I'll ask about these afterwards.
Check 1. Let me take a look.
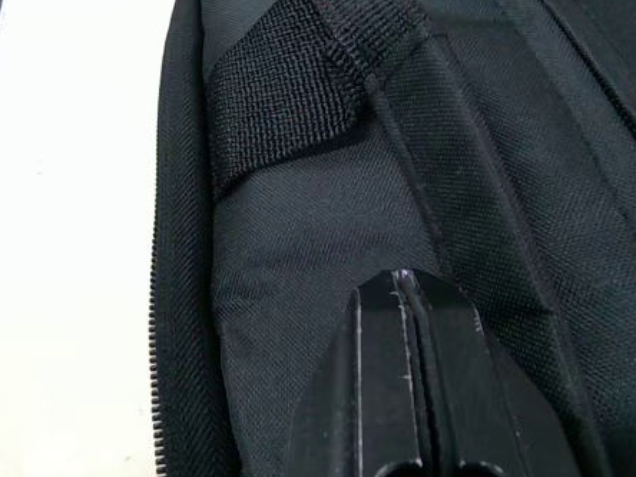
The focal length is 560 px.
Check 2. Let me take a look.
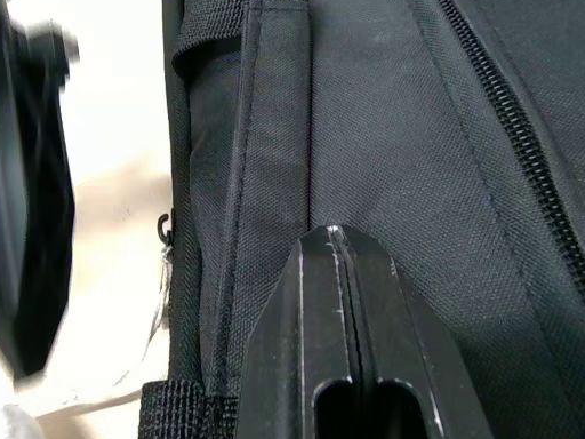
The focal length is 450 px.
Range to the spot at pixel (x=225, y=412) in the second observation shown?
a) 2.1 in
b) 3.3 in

b)

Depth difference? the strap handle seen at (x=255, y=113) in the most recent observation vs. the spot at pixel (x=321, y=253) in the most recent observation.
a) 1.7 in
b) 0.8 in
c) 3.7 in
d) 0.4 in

a)

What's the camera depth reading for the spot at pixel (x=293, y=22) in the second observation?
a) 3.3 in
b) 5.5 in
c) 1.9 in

b)

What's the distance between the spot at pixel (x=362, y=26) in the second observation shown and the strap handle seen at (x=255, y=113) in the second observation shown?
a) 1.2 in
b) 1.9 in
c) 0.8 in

b)

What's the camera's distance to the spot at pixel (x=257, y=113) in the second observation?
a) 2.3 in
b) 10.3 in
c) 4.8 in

c)

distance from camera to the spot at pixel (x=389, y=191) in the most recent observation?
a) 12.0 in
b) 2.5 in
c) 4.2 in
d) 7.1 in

c)

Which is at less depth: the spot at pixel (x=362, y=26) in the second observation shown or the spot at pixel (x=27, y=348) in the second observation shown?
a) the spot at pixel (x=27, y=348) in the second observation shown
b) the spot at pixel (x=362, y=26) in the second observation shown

a)

